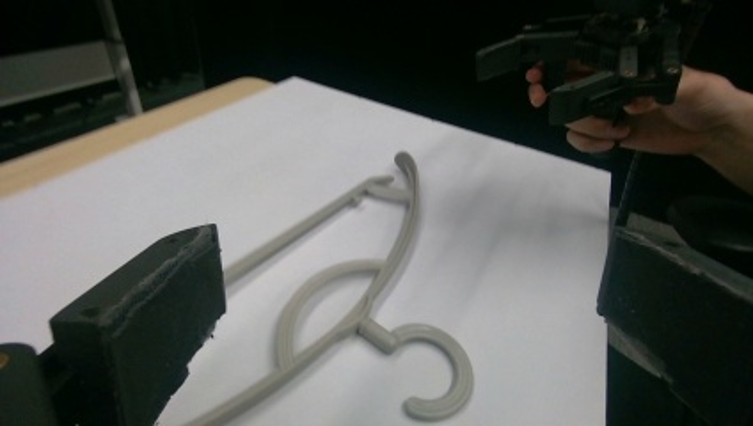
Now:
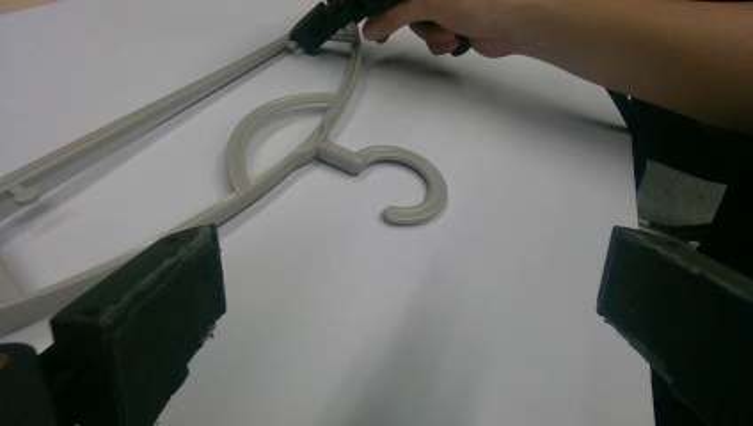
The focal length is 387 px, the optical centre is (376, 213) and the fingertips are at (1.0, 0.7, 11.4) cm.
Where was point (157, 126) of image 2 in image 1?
[231, 283]
